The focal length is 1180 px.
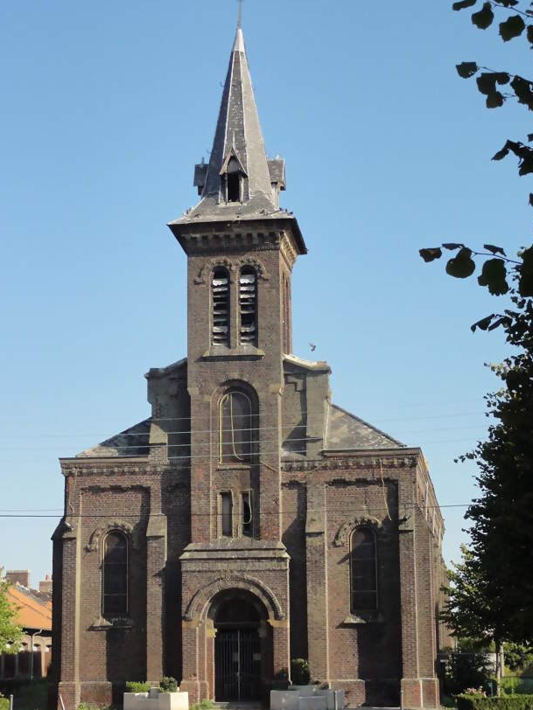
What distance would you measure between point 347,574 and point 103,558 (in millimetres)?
9279

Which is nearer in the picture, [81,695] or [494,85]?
[494,85]

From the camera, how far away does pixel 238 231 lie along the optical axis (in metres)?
46.1

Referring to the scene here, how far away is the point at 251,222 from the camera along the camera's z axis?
46.1 m

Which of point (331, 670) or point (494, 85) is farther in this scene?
point (331, 670)

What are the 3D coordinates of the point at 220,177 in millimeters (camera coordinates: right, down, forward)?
(-1838, -7155, 47536)

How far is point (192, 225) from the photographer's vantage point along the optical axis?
151ft

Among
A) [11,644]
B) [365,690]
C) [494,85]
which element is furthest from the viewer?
[11,644]

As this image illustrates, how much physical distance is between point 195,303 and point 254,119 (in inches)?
345

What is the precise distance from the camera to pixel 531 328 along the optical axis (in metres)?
13.5

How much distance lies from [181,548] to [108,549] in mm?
2899

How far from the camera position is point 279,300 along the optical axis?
4611 cm

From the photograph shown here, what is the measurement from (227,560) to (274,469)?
3.88 m

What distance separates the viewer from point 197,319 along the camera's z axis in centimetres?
4611

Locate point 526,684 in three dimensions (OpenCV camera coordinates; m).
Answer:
(11.75, 14.89, 53.43)

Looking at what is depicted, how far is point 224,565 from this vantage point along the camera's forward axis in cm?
4324

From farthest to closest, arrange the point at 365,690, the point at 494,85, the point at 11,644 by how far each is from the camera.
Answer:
the point at 11,644 → the point at 365,690 → the point at 494,85

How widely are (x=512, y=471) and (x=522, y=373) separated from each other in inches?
435

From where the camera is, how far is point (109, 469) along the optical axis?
148ft

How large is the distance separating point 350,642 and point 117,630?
8.71 metres

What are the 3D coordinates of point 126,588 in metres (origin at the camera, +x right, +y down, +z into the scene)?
(-5.30, 8.82, 44.64)

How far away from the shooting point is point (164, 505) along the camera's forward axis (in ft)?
148
